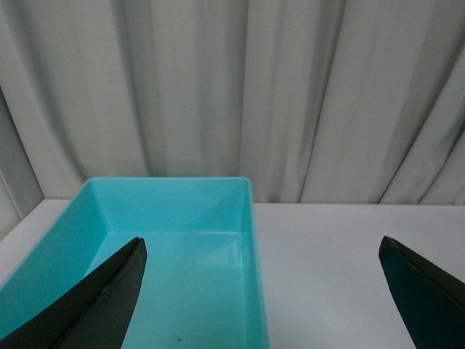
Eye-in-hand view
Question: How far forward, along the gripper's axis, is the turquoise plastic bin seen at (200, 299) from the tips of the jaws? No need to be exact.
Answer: ~0.17 metres

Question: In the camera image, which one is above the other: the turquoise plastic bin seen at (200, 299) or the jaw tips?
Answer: the jaw tips

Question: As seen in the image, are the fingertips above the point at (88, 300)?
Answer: yes

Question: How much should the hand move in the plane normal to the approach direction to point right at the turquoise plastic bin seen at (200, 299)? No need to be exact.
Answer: left: 0.05 metres and down: 0.25 metres

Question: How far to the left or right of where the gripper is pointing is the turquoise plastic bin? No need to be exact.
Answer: left: 0.05 metres

